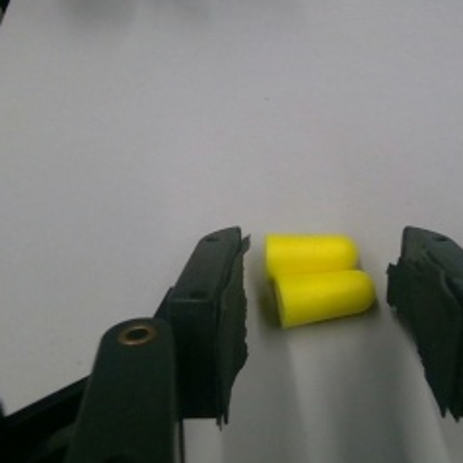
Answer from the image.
[INFO] length (the yellow foam earplug at (321, 296)): 2.4 centimetres
[INFO] the yellow foam earplug at (321, 296) camera depth: 10.1 centimetres
[INFO] the yellow foam earplug at (321, 296) grip opening: 1.1 centimetres
